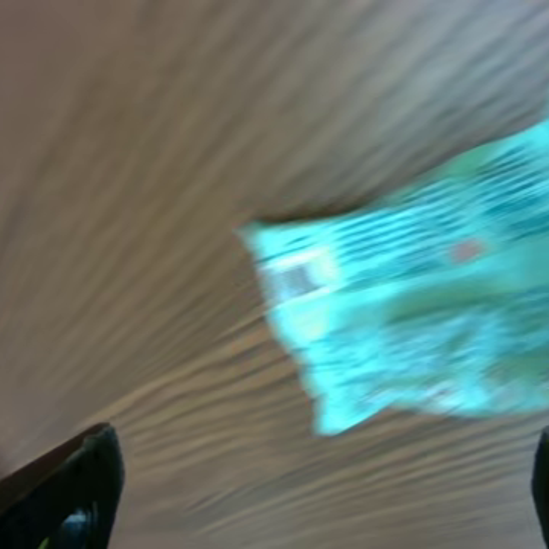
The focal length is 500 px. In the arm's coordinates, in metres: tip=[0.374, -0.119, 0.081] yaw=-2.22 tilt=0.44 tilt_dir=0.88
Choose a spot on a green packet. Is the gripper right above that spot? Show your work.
Green packet: pixel (453, 296)
Spot straight below the gripper: (433, 285)
Gap right in the picture ≈ 0.007 m
Gap up in the picture ≈ -0.003 m
Picture right, in the arm's axes = (cos(yaw), sin(yaw)) = (cos(-2.22), sin(-2.22)) = (-0.605, -0.797)
Picture up, in the arm's axes = (-sin(yaw), cos(yaw)) = (0.797, -0.605)
Move = gap right * picture right + gap up * picture up = 0.007 * (-0.605, -0.797) + (-0.003) * (0.797, -0.605) = (-0.007, -0.004) m
Goal = tip + move = (0.374, -0.119) + (-0.007, -0.004) = (0.367, -0.123) m
Distance to move = sqrt((-0.007)^2 + (-0.004)^2) = 0.008 m
Lined up (within 0.02 m)? 0.008 < 0.02, so yes
